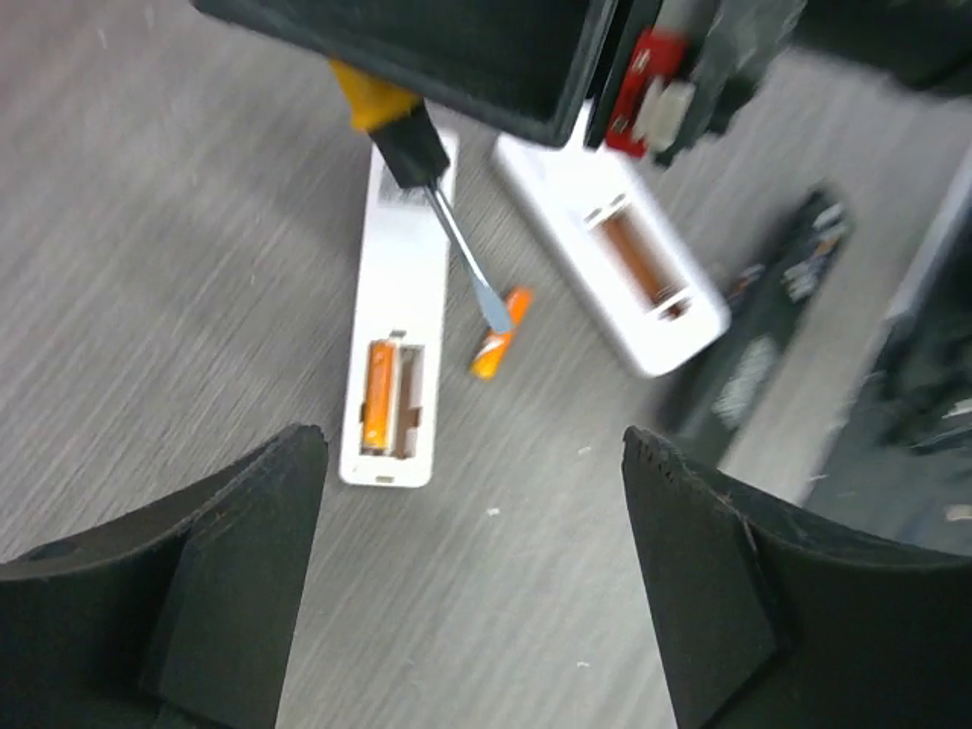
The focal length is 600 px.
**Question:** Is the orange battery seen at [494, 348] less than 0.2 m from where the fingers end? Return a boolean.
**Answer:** True

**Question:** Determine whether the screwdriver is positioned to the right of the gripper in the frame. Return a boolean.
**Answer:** False

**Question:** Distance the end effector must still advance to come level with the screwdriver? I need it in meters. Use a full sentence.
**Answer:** For the fingertips to be even with the screwdriver, the arm must advance 0.039 m.

